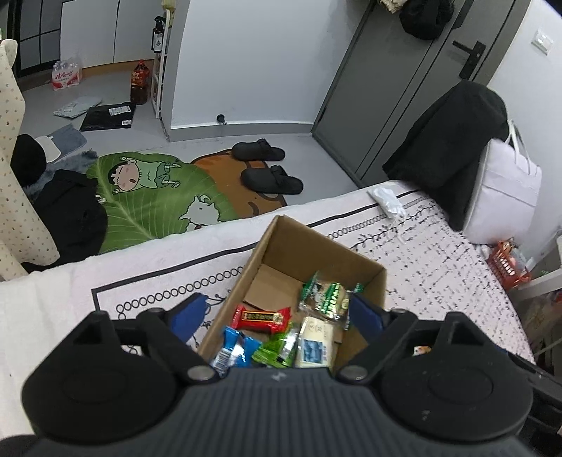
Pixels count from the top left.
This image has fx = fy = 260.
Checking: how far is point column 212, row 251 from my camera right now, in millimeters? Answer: It's about 355 millimeters away.
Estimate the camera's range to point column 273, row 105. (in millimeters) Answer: Maybe 1337 millimeters.
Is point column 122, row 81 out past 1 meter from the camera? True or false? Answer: true
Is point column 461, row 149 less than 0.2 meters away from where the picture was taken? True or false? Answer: false
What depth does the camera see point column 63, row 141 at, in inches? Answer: 37.3 inches or so.
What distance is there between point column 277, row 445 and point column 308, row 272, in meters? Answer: Around 0.317 meters.
